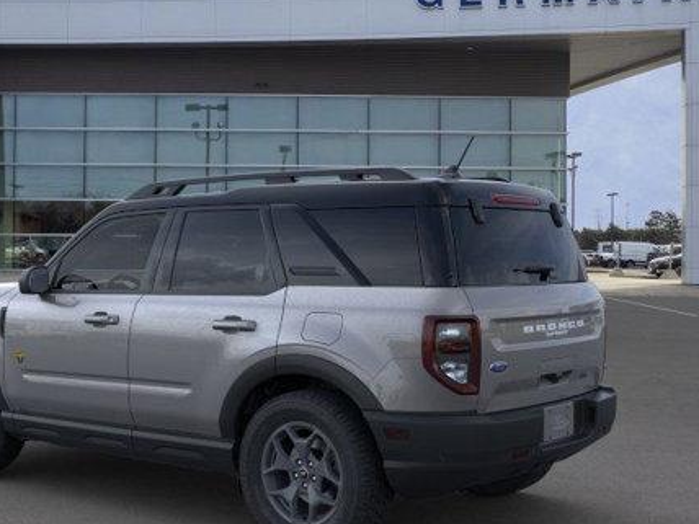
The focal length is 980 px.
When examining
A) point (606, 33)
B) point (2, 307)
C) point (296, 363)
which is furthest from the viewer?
point (606, 33)

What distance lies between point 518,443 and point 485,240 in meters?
0.95

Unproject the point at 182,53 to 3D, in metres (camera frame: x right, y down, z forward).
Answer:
(-5.34, -6.67, 30.94)

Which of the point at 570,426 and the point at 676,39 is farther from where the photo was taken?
the point at 676,39

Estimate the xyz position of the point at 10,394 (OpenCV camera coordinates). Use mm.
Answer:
(-2009, 786, 5704)

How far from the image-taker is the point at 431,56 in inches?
1226

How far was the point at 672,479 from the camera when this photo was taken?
6.29 metres

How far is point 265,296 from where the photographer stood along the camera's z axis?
15.9 ft

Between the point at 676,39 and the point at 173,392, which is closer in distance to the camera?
the point at 173,392

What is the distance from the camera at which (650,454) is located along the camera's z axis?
699 centimetres

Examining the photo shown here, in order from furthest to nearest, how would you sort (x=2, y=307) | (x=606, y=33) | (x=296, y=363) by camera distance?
(x=606, y=33)
(x=2, y=307)
(x=296, y=363)

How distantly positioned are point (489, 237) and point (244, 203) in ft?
4.26

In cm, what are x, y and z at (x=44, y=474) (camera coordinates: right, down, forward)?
(-194, 135, 613)

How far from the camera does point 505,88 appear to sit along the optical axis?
1235 inches

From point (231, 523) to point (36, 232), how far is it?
27398 millimetres

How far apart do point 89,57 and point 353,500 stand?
2880cm

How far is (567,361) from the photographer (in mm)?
4957

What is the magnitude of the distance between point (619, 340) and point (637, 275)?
31.4 m

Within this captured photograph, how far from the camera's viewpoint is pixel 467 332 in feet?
14.3

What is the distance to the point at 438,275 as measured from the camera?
4.42m

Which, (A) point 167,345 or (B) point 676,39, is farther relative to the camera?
(B) point 676,39

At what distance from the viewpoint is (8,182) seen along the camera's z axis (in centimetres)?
3089

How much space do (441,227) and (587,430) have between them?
139cm
